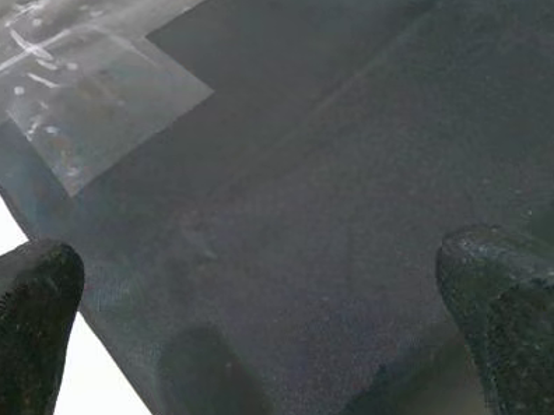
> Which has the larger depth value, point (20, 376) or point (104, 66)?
point (104, 66)
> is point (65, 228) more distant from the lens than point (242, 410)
yes
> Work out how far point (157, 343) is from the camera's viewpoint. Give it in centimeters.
about 16.0 centimetres
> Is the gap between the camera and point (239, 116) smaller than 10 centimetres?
no
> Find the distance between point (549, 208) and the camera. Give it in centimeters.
about 16.9 centimetres
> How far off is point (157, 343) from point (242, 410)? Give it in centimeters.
about 3.1 centimetres
